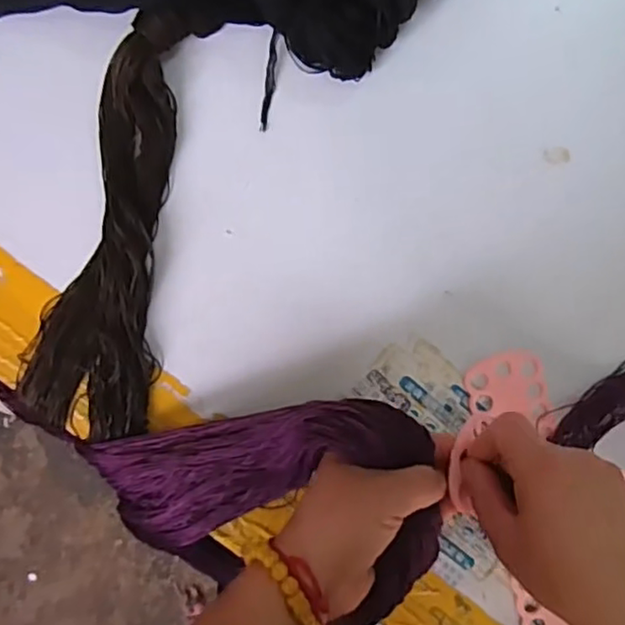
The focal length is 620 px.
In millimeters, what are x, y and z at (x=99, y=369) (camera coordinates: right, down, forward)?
(-135, 35, 408)

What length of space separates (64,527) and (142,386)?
2.580 ft

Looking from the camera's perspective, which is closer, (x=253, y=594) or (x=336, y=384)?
(x=253, y=594)

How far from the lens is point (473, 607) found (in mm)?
429

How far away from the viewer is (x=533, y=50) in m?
0.42

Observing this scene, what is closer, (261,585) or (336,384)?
(261,585)

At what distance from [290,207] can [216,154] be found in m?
0.06

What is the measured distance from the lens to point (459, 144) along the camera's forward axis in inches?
16.66

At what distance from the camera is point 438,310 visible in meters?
0.43

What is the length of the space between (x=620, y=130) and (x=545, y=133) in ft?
0.20

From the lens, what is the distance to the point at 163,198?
0.41m

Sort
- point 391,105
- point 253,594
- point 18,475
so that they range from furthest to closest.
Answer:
point 18,475 > point 391,105 > point 253,594

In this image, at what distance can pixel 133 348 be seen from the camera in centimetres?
40.5

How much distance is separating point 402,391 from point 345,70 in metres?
0.22

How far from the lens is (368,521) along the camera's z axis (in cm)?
31.9

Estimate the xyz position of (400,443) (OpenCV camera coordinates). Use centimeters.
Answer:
(4.9, 7.2, 34.4)

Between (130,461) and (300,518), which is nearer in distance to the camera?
(300,518)

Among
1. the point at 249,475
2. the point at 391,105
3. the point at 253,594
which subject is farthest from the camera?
the point at 391,105

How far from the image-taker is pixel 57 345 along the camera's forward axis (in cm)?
40.3

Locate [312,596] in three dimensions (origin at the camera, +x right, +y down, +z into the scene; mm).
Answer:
(1, 138, 311)

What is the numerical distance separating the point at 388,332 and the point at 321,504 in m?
0.14

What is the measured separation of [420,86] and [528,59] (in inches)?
3.21

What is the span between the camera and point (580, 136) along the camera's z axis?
43.1 cm
